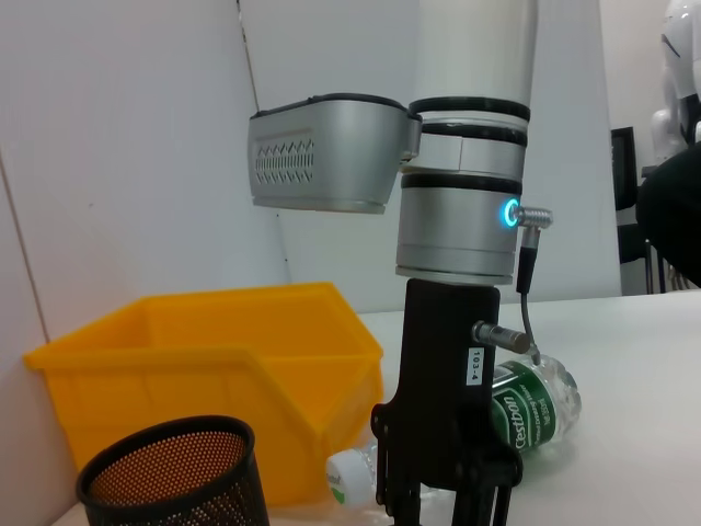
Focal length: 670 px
Q: Tell me which of the surface at <653, 496> and the surface at <479, 256> sits nearer to the lens.
A: surface at <479, 256>
Q: How long would a straight line from the surface at <479, 256> to the surface at <204, 302> be, in inches? Digits only.
A: 12.7
Q: What's the 3D distance the surface at <691, 172> to the surface at <272, 70>, in inches? Digits only.
A: 25.8
Q: Let me know the depth of the surface at <204, 302>. Answer in inches. Digits only.
A: 21.4
